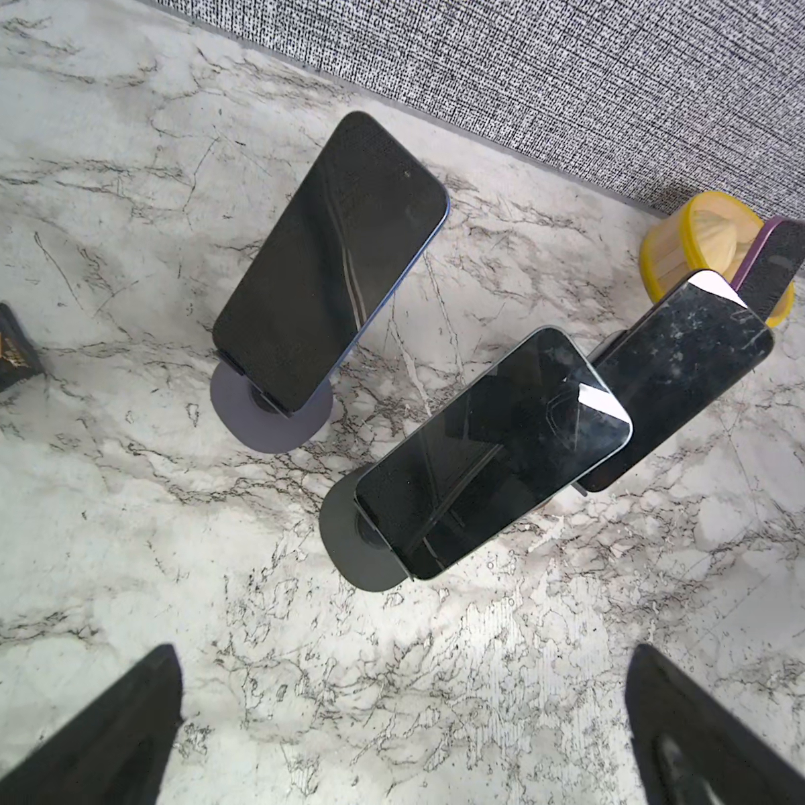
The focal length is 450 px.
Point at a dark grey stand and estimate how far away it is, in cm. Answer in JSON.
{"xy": [366, 563], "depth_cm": 31.4}
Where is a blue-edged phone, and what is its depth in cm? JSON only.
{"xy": [366, 210], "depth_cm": 23.1}
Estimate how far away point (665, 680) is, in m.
0.082
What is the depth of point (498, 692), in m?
0.324
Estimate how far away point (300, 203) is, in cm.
23.5
